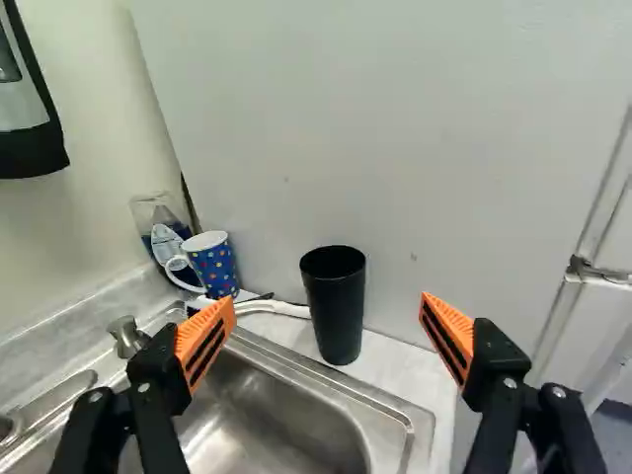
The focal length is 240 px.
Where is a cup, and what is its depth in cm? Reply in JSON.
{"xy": [334, 316], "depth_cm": 31.7}
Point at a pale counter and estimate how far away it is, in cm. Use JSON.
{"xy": [390, 374], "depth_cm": 34.8}
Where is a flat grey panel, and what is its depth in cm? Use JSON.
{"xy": [444, 149], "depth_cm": 25.5}
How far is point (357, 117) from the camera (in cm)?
28.4
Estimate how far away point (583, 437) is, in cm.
8.0
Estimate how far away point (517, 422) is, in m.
0.089
